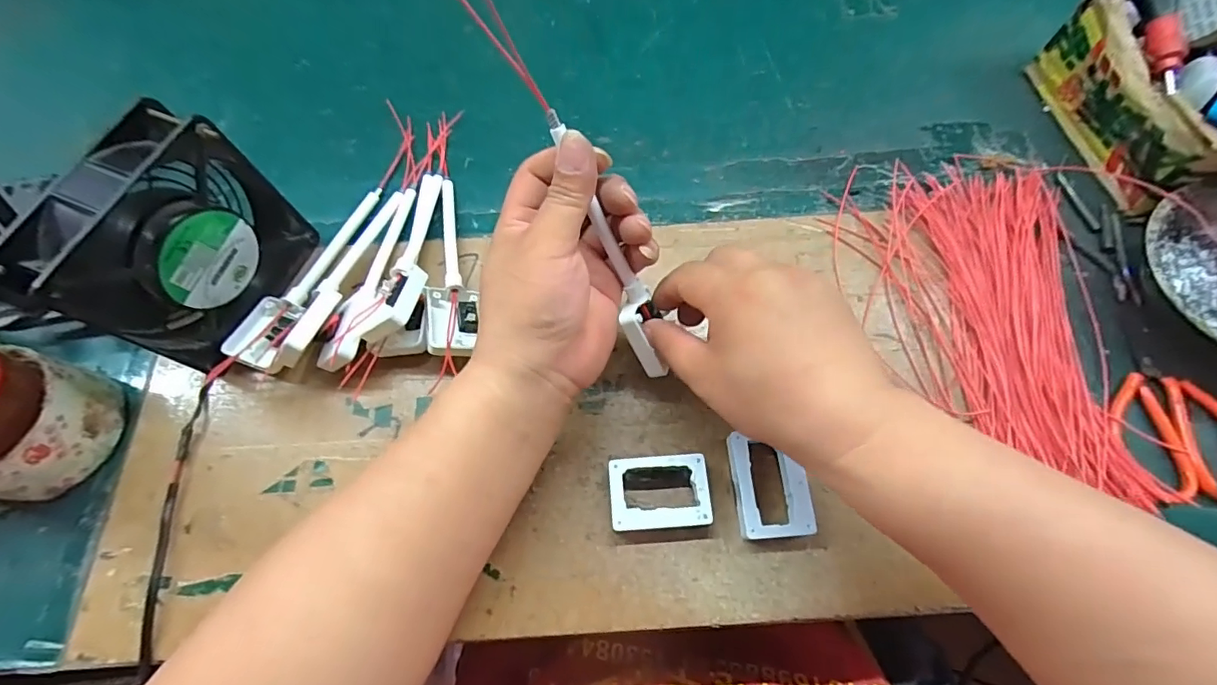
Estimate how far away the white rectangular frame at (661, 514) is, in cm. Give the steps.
Opposite edges: (608, 492), (710, 492)
Real size ≈ 6.0 cm
Apparent size = 710 - 608 = 102 px
Focal length ≈ 510 px
Depth = focal length × real size / apparent size = 510 × 6.0 / 102 = 30.0 cm
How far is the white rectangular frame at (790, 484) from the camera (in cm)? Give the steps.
Opposite edges: (737, 432), (755, 540)
Real size ≈ 6.4 cm
Apparent size = √((755 - 737)² + (540 - 432)²) = 109 px
Depth = focal length × real size / apparent size = 510 × 6.4 / 109 = 29.9 cm
